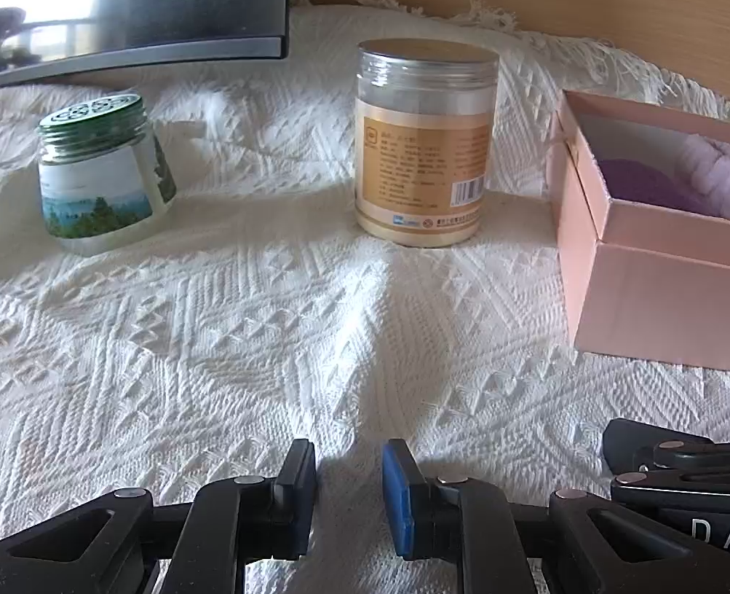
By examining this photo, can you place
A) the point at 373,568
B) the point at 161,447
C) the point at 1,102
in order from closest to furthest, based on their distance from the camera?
the point at 373,568 → the point at 161,447 → the point at 1,102

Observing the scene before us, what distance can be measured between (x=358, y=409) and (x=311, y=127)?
0.278m

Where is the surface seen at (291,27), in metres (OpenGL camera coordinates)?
(-0.061, 0.230, -0.421)

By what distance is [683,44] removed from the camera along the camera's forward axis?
35.8 cm

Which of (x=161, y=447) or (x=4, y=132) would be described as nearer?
(x=161, y=447)

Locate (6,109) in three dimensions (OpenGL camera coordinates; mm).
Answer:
(-380, 207, -467)

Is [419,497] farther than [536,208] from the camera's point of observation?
No

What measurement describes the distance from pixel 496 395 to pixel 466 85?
147mm

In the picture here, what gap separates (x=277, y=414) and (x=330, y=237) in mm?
135

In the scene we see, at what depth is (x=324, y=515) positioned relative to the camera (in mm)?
150

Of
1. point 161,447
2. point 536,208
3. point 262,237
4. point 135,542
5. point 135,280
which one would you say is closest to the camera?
point 135,542

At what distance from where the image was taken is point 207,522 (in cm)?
7.9

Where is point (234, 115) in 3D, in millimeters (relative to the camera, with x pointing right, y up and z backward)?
(-105, 149, -419)

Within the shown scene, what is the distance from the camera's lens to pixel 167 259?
283 millimetres

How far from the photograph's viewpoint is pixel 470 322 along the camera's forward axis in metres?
0.232

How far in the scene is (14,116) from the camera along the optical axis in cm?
45.4

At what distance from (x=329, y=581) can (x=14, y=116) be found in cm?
54.4

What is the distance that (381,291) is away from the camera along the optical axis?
24.4 centimetres

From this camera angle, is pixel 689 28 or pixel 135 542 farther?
pixel 689 28

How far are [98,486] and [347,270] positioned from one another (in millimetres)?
155

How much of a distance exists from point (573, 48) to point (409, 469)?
40.2cm

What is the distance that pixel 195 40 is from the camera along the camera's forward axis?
0.373 metres

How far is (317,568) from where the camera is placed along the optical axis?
0.136 m
